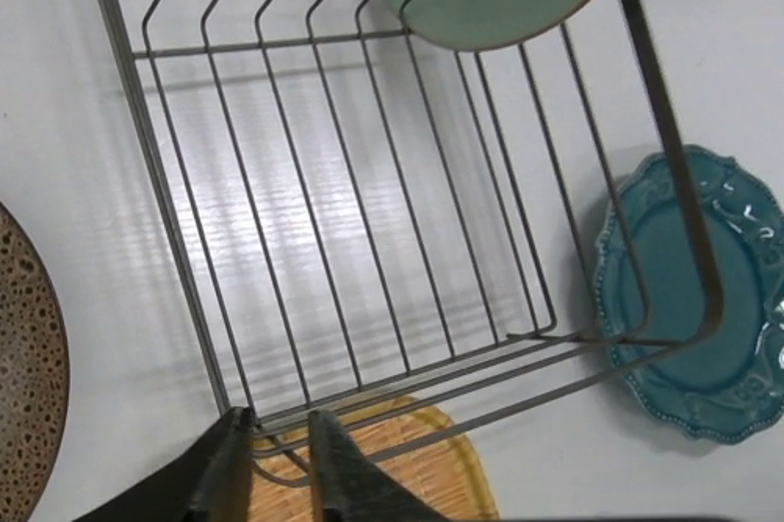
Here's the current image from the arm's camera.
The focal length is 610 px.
Say the gripper slides left. Does it end up farther from the dish rack located at (x=362, y=235)? Answer yes or no.

Yes.

Going sideways, which direction moves the gripper away from the pale mint plate located at (x=473, y=8): right or left?

Left.

On screen, must the dish rack located at (x=362, y=235) move down or up to reach the pale mint plate located at (x=473, y=8)?

Up.

